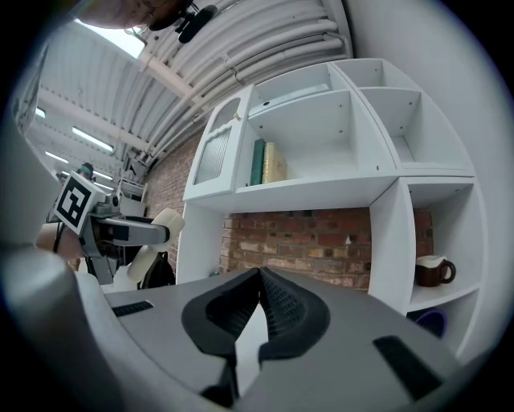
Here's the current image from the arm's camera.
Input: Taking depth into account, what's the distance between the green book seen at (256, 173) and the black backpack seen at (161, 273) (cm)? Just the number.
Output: 94.4
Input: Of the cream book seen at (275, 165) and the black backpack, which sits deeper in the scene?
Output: black backpack
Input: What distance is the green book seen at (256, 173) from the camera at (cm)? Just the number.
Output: 44.2
